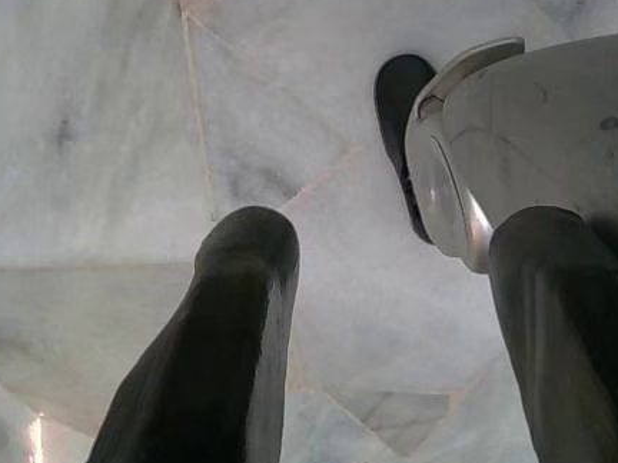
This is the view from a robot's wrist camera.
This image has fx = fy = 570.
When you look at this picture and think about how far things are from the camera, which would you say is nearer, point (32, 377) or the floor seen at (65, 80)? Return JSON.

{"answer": "floor seen at (65, 80)"}

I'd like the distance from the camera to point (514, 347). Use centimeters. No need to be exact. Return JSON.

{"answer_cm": 9}

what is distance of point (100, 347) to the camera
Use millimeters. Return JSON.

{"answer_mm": 684}

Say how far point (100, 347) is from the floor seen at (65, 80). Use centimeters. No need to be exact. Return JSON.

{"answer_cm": 30}

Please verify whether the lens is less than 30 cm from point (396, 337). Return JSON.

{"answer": false}

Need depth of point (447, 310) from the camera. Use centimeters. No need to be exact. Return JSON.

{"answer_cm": 60}

